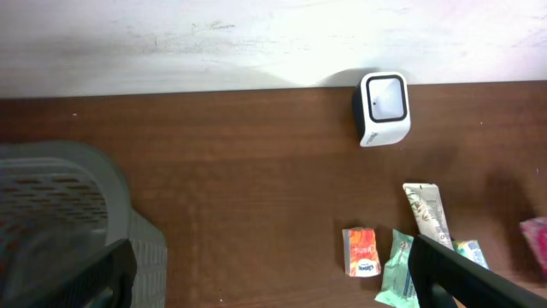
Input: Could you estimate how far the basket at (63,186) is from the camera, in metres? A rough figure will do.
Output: 0.28 metres
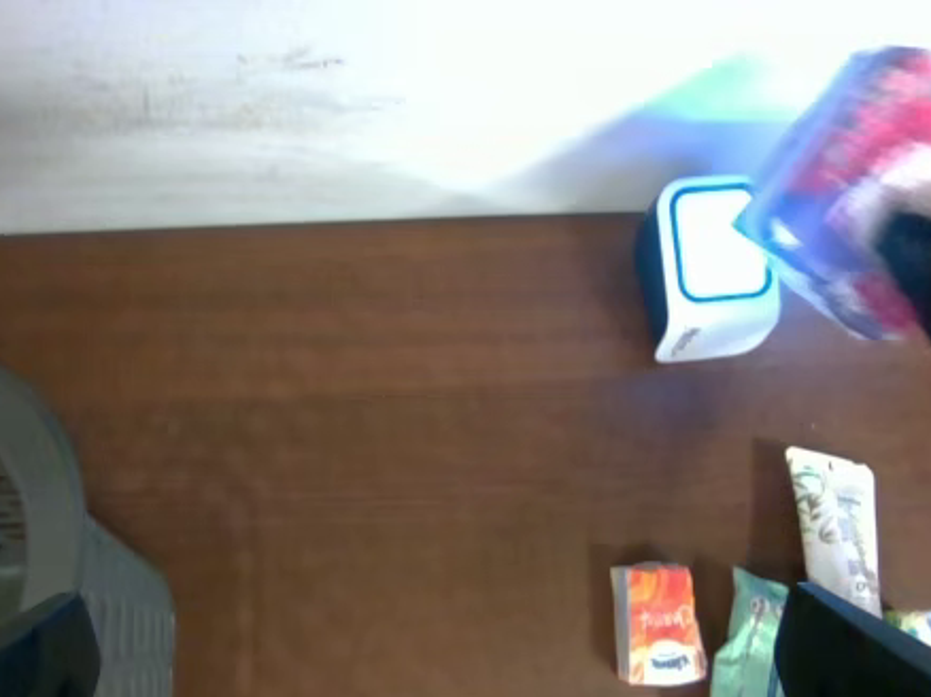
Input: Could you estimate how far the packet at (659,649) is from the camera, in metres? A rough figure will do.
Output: 0.46 metres
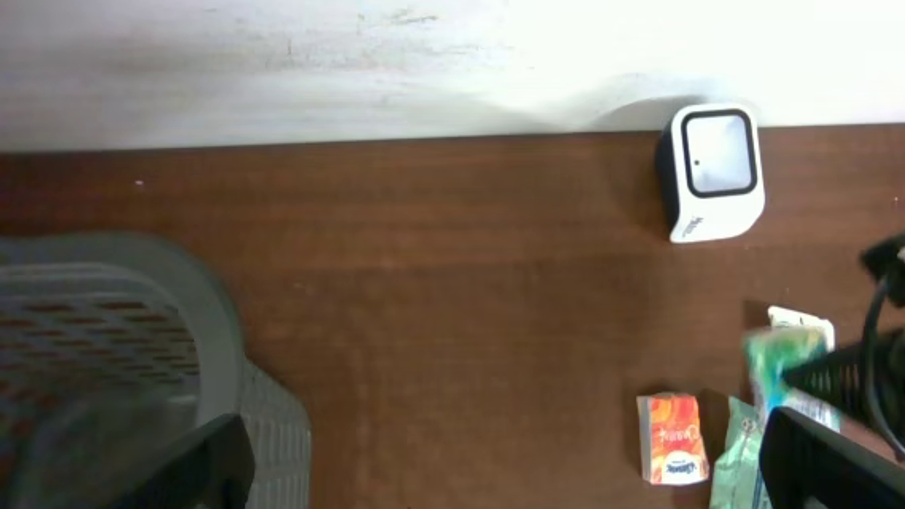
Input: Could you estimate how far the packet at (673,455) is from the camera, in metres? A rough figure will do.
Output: 0.46 metres
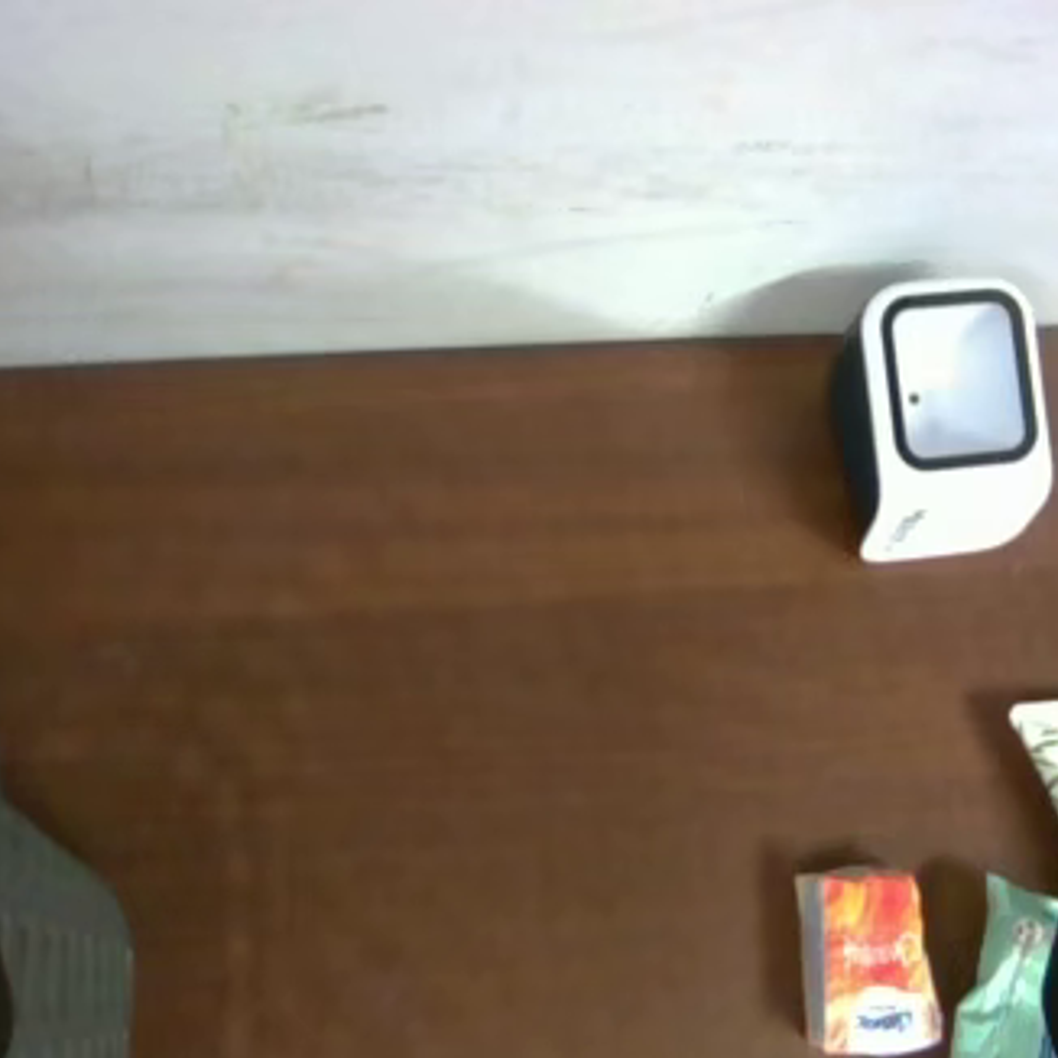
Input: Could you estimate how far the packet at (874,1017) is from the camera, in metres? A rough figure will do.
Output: 0.46 metres
